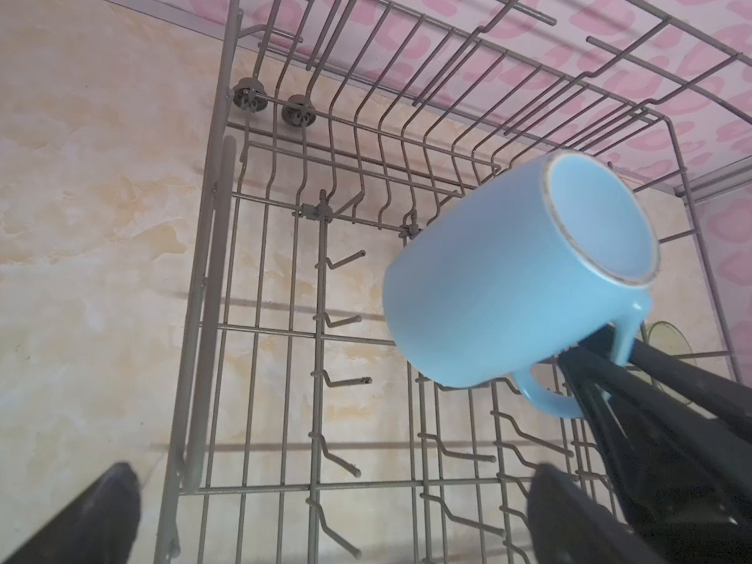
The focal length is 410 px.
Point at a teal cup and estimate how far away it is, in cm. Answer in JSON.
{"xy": [533, 264], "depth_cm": 15.1}
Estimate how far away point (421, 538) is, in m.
0.372
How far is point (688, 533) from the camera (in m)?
0.161
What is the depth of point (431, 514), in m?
0.382
